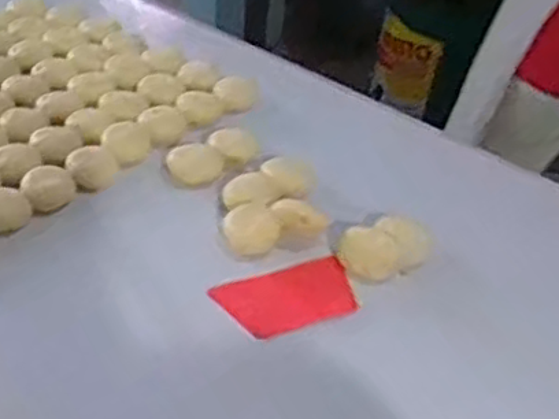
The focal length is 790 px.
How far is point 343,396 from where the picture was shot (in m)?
0.828

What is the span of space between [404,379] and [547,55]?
76.3 centimetres

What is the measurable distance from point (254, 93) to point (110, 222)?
331 mm

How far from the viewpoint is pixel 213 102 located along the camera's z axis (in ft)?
3.869

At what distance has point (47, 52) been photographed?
1190 mm

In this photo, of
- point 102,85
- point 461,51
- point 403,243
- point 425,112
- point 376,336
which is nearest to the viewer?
point 376,336

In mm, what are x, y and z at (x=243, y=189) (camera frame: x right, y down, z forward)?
(-47, -25, 1009)

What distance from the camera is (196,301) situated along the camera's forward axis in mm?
885

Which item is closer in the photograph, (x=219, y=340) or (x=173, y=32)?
(x=219, y=340)

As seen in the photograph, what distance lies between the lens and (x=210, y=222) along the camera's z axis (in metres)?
0.968

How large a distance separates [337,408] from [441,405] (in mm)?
104

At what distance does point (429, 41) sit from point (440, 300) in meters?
1.372

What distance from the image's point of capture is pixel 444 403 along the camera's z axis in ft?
2.574

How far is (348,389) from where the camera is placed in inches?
32.58

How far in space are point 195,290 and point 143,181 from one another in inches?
7.84

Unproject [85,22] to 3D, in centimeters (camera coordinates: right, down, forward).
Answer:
(-31.4, -30.5, 126.5)

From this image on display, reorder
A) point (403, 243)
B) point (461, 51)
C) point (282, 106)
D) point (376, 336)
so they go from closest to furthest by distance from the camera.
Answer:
point (376, 336)
point (403, 243)
point (282, 106)
point (461, 51)

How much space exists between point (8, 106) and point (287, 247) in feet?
1.501

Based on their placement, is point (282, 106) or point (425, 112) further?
point (425, 112)

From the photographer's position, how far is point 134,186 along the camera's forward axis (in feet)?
3.310

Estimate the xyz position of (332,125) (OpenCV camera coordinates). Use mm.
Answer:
(82, -136, 1324)

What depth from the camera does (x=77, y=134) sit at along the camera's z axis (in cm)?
102.3

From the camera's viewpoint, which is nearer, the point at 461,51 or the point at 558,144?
the point at 558,144
